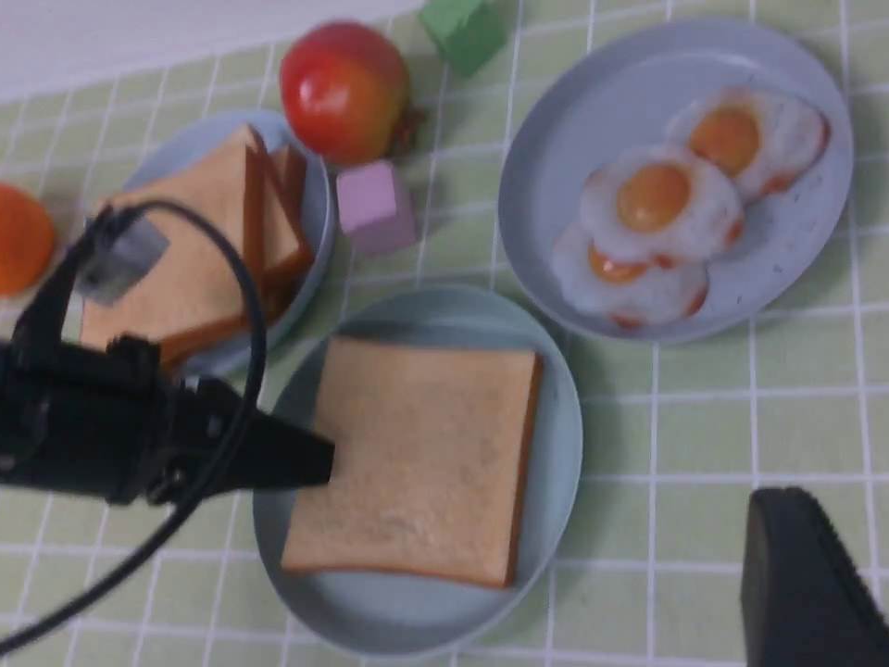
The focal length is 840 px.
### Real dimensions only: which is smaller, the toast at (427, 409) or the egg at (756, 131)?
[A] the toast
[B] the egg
B

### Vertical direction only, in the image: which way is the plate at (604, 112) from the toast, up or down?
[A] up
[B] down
A

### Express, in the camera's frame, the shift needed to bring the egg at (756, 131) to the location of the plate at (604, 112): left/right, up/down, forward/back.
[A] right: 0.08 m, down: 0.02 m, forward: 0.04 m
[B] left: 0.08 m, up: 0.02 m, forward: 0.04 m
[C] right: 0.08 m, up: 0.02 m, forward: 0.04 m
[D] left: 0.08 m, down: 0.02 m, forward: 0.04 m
B

